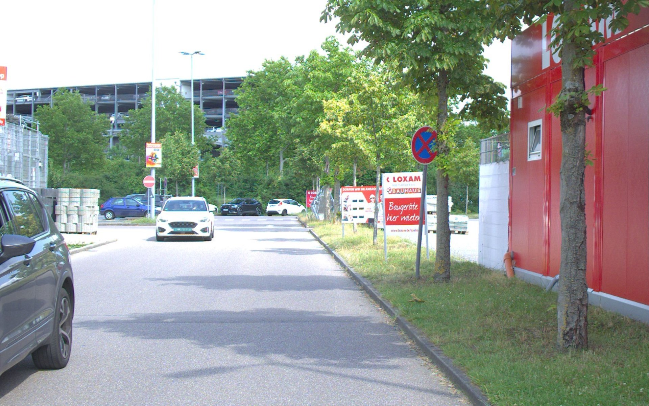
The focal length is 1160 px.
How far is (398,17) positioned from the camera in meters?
16.9

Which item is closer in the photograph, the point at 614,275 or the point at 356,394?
the point at 356,394

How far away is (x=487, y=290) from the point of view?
1533cm

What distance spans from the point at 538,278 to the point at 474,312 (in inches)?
129

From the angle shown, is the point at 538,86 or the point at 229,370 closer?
the point at 229,370

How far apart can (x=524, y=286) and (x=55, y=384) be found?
7824 millimetres

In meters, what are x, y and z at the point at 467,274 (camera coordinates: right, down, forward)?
(2.32, 1.19, 18.43)

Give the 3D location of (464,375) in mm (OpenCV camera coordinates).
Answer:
(1158, 1427, 9445)

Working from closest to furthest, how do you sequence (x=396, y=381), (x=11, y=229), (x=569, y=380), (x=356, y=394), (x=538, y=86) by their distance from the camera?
(x=569, y=380), (x=356, y=394), (x=396, y=381), (x=11, y=229), (x=538, y=86)

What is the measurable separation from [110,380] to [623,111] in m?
6.04

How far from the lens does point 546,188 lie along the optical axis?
51.9 ft

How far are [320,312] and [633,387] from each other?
7.47 metres

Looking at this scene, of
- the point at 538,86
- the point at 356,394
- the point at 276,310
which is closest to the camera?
the point at 356,394

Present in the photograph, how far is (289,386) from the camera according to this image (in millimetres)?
9299

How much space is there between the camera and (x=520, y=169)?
1768 cm

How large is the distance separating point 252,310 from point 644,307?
5.75 m

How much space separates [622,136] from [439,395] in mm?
4596

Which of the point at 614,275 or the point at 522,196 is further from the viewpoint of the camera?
the point at 522,196

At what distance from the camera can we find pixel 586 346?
9.58 m

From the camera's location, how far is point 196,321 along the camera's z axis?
45.6ft

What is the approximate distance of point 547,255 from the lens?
51.8 ft

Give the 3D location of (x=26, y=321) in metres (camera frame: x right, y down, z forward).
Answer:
(-2.19, 0.90, 8.57)

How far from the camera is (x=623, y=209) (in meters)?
12.2
